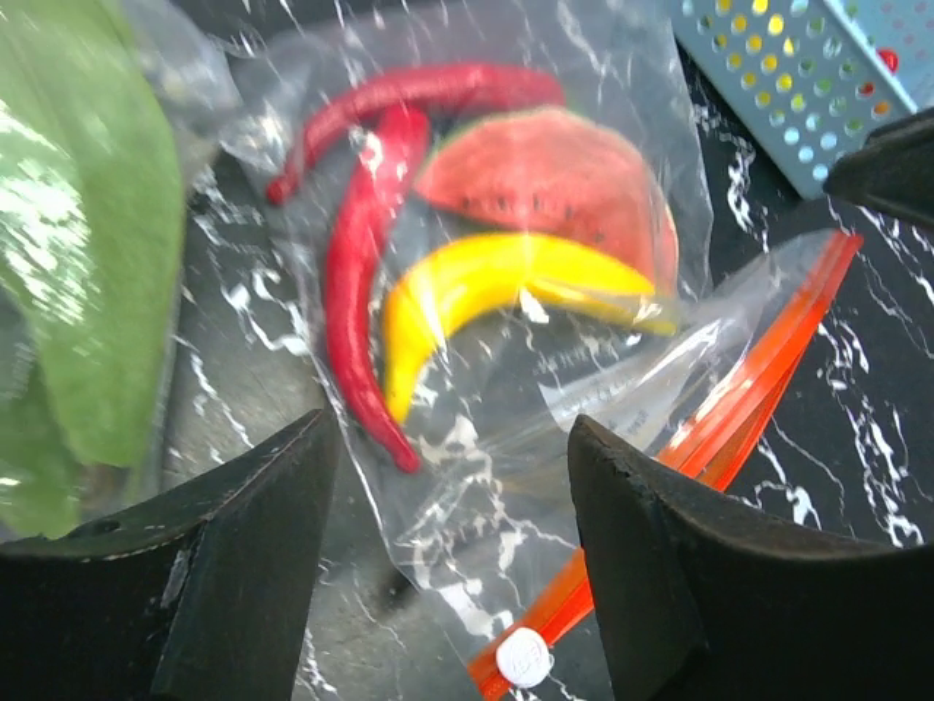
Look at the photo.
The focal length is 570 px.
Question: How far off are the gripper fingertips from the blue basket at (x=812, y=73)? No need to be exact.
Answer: Close to 33cm.

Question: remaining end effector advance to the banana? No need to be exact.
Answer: Around 10cm to go.

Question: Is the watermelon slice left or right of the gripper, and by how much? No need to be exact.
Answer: Approximately 4cm to the right.

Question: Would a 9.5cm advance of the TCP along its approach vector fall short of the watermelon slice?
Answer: Yes

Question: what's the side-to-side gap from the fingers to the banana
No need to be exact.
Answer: It comes to 1cm to the right.

